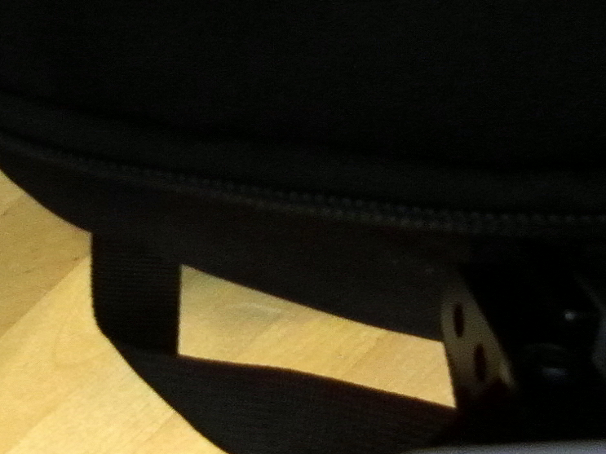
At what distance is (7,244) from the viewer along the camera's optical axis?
261mm

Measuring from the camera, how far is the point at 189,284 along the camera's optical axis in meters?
0.271

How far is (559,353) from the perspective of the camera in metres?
0.124

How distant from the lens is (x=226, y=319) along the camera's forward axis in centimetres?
27.3

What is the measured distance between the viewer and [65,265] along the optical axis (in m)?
0.264

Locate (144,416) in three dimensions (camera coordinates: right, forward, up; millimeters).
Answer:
(-50, 268, -60)

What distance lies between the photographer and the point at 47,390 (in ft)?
0.862

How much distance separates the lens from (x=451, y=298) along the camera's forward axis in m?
0.159

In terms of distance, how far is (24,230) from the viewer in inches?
10.29

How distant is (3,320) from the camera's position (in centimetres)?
26.0
